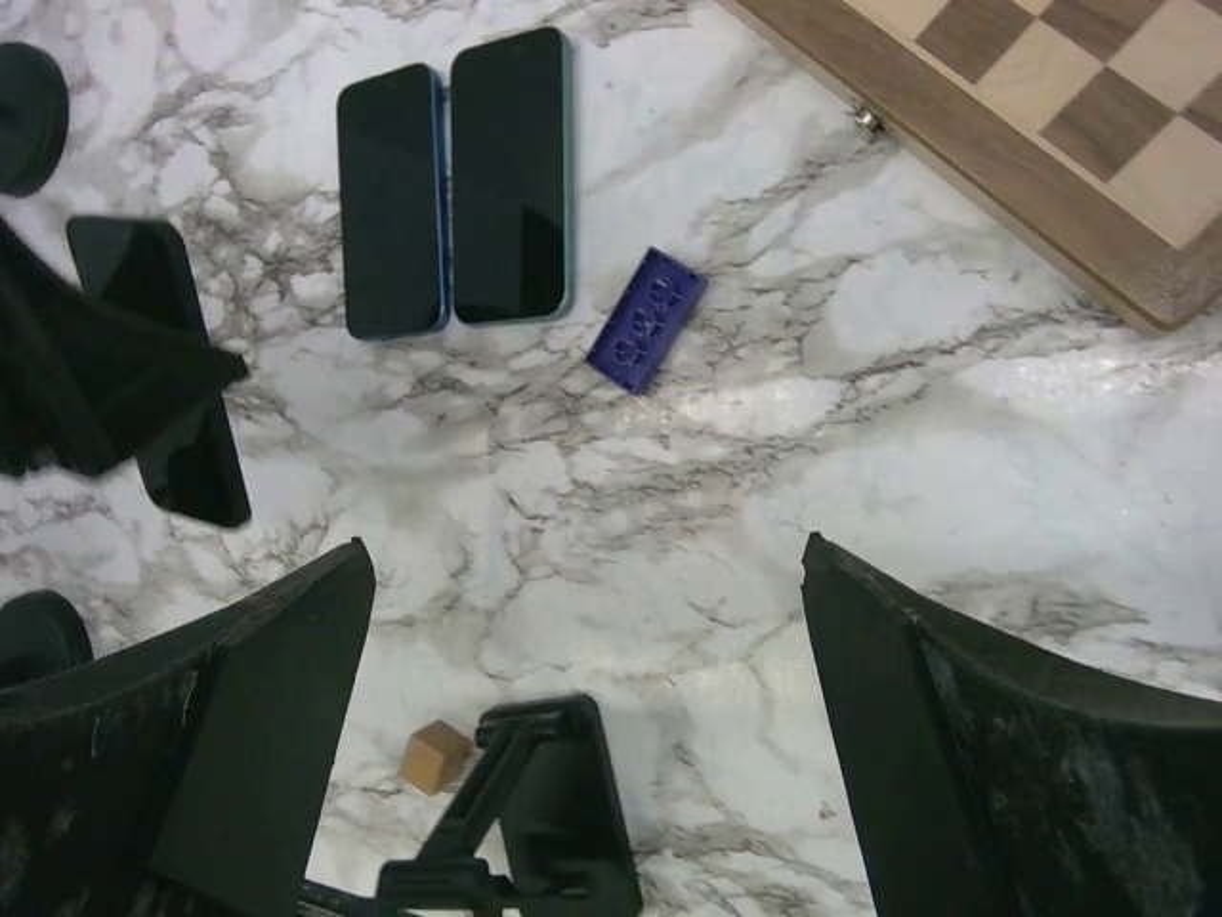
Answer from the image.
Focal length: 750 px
<question>Figure out the length of the purple-blue brick. Use cm. A rough figure will do.</question>
<answer>6</answer>
<question>Give me the range from the camera to the chessboard. Use cm. A rough figure will do.</question>
<answer>27</answer>
<question>From this vantage point, how far off is the purple-blue brick? Use cm. A rough figure will do.</question>
<answer>35</answer>
